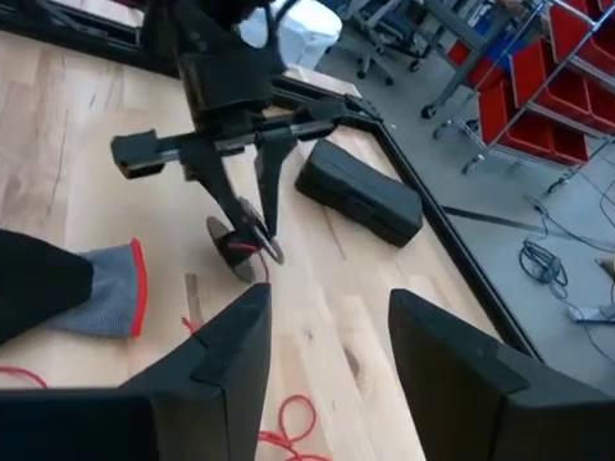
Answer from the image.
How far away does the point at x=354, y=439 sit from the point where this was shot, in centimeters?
The z-distance from the camera to the point at x=354, y=439 is 30.5 cm.
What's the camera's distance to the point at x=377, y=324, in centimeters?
The range from the camera to the point at x=377, y=324 is 40.0 cm.
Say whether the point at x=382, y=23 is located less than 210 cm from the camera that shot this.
Nope
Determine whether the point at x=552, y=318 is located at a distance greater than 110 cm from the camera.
Yep
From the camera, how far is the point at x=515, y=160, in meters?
Seen from the camera, the point at x=515, y=160 lies at a depth of 3.683 m.
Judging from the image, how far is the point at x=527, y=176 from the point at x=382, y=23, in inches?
The distance separating the point at x=527, y=176 and the point at x=382, y=23 is roughly 69.2 in.
